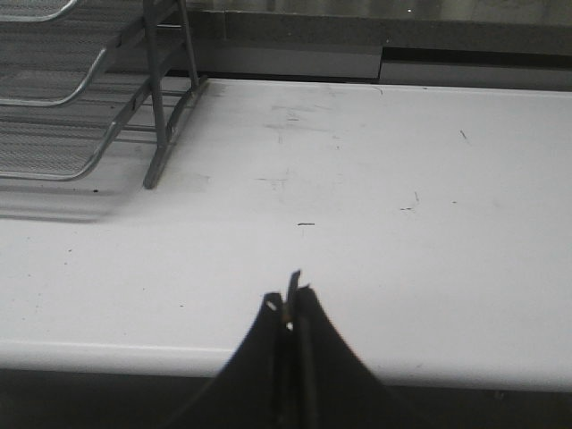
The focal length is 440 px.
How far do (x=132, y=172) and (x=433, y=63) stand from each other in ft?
1.508

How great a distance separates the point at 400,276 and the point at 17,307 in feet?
0.902

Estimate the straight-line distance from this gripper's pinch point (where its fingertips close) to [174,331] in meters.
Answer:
0.198

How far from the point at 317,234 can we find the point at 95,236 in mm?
185

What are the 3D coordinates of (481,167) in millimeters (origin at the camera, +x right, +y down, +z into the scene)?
(215, -40, 481)

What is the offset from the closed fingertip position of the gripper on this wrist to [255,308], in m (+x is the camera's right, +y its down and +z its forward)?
(-0.023, 0.041, 0.193)

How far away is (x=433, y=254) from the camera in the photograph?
1.190 feet

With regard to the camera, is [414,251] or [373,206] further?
[373,206]

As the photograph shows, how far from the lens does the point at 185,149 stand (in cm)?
49.2

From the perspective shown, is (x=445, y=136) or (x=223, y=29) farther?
(x=223, y=29)

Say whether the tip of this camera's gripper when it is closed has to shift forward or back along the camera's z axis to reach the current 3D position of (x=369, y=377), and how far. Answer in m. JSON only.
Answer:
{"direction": "back", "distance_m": 0.042}

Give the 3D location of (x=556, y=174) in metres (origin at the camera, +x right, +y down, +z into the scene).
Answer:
(0.292, -0.032, 0.475)

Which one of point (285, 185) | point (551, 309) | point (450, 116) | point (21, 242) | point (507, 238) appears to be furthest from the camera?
point (450, 116)

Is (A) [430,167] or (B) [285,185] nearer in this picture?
(B) [285,185]

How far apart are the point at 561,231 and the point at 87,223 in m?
0.415

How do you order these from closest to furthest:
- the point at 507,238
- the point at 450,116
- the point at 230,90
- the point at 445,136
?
the point at 507,238 < the point at 445,136 < the point at 450,116 < the point at 230,90

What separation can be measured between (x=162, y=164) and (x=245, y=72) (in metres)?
0.271

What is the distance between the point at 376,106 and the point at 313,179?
0.694ft

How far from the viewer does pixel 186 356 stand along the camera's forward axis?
0.279 metres

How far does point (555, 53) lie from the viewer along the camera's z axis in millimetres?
628

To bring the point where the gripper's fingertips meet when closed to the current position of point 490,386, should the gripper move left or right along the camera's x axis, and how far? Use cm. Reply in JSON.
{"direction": "right", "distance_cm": 12.5}

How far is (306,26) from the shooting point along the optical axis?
617 mm

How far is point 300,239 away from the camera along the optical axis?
1.221 feet

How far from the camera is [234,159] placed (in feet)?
1.567

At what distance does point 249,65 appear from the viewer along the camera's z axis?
0.657 metres

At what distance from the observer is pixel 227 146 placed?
0.501m

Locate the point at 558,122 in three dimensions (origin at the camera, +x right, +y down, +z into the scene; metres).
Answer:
(0.359, -0.106, 0.581)
